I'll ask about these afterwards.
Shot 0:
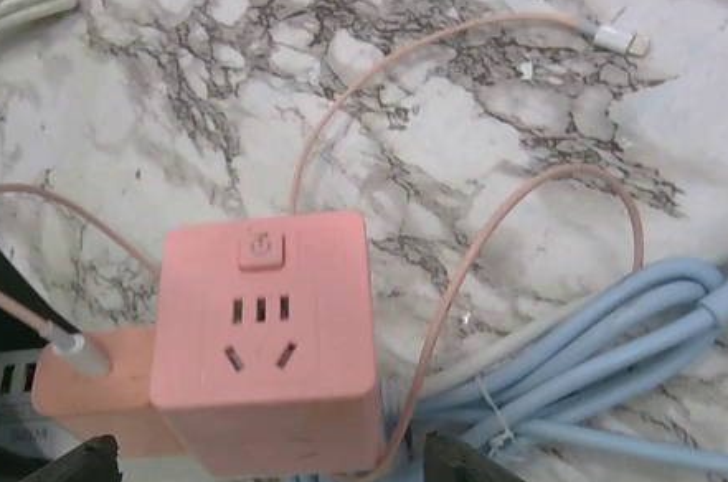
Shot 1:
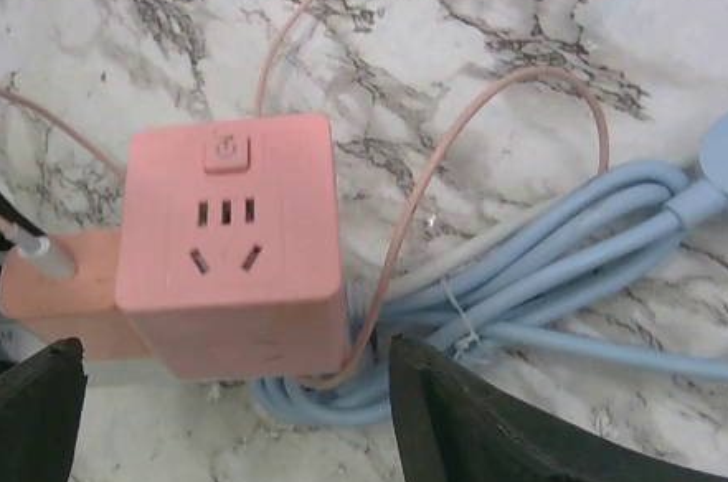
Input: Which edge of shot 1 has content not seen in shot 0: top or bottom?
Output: bottom
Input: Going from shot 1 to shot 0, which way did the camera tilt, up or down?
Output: up
